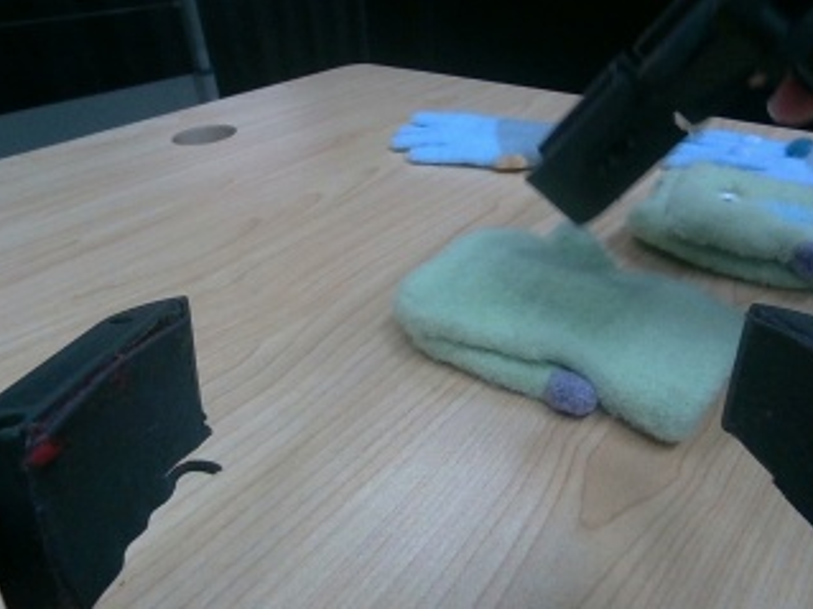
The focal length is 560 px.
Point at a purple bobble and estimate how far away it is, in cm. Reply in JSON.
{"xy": [569, 391], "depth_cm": 16.9}
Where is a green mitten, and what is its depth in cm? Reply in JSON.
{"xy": [521, 309], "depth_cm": 18.7}
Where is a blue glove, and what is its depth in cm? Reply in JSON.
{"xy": [444, 138], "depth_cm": 37.5}
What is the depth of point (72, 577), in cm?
6.4
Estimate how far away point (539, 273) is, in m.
0.20
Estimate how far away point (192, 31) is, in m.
1.60
